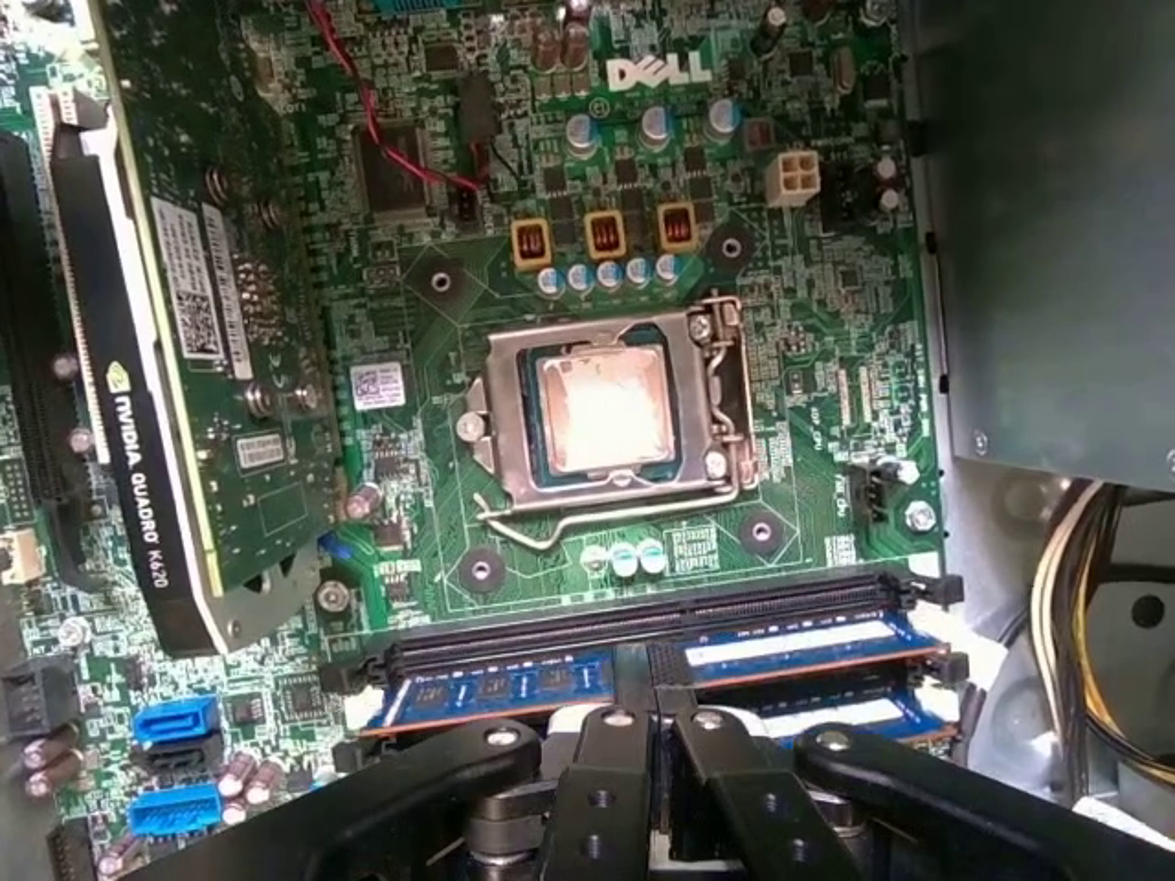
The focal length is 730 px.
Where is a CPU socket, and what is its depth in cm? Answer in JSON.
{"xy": [606, 412], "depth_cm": 18.4}
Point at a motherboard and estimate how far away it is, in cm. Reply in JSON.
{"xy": [524, 298], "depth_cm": 18.5}
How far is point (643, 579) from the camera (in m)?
0.19
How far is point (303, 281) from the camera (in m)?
0.17
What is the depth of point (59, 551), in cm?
17.5
